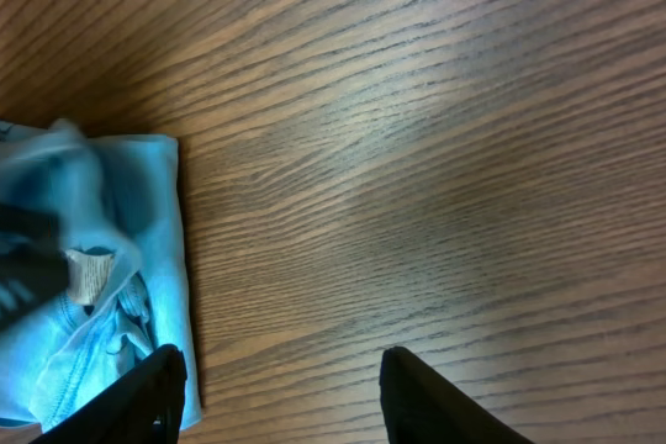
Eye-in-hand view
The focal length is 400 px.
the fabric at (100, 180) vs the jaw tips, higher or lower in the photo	higher
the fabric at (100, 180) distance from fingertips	5.5 inches
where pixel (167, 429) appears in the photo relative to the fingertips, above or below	below
